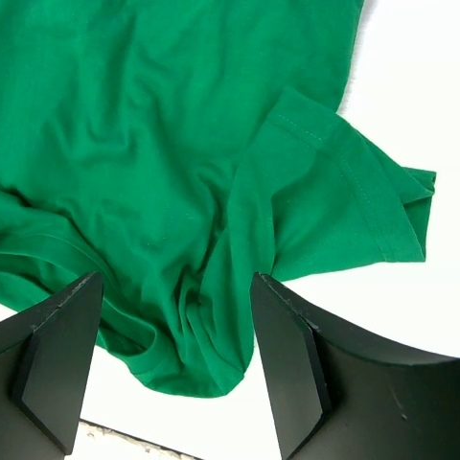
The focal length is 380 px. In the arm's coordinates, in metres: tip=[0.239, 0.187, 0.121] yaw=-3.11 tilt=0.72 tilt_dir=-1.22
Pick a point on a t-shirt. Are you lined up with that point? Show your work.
T-shirt: pixel (160, 146)
Going straight down, the gripper lands at: (220, 231)
Gap right in the image ~ -0.039 m
Gap up in the image ~ 0.056 m
Image right, in the arm's axes = (cos(yaw), sin(yaw)) = (cos(-3.11), sin(-3.11)) = (-1.000, -0.032)
Image up, in the arm's axes = (-sin(yaw), cos(yaw)) = (0.032, -1.000)
Move = gap right * image right + gap up * image up = -0.039 * (-1.000, -0.032) + 0.056 * (0.032, -1.000) = (0.041, -0.055) m
Target = tip + move = (0.239, 0.187) + (0.041, -0.055) = (0.280, 0.132) m
Length of the move = sqrt(0.041**2 + (-0.055)**2) = 0.069 m
Lined up (within 0.02 m)? 0.069 >= 0.02, so no
